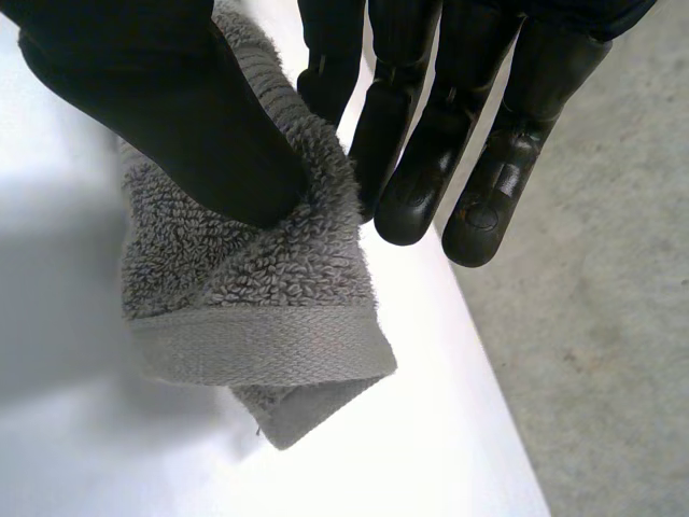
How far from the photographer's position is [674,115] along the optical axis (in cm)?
51.4

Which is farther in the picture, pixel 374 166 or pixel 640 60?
pixel 640 60

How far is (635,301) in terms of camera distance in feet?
1.774

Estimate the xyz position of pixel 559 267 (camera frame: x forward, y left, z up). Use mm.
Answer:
(582, -301, -17)

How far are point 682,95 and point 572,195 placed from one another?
16.3 centimetres

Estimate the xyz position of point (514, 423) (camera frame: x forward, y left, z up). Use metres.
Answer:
(0.616, -0.254, -0.247)

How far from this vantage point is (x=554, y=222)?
1.910ft

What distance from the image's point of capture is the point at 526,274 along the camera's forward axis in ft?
1.977

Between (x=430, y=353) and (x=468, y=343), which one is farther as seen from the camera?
(x=468, y=343)

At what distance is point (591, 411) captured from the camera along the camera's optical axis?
57.1 centimetres

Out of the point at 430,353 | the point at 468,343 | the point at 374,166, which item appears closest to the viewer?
the point at 374,166

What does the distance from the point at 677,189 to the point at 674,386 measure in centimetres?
24.5

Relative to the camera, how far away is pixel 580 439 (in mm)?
578

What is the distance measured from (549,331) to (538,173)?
22.1 cm

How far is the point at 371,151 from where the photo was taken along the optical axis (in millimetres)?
153

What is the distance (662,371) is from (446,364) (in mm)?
281

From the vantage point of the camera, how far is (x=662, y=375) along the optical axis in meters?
0.530

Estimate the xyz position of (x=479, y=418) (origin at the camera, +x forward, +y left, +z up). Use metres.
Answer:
(0.530, -0.174, -0.205)

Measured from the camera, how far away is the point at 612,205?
21.59 inches

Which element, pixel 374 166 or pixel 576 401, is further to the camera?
pixel 576 401

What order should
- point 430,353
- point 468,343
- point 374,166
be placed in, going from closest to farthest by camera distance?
1. point 374,166
2. point 430,353
3. point 468,343

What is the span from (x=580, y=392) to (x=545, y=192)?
0.279 meters

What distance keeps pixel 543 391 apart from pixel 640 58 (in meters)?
0.455
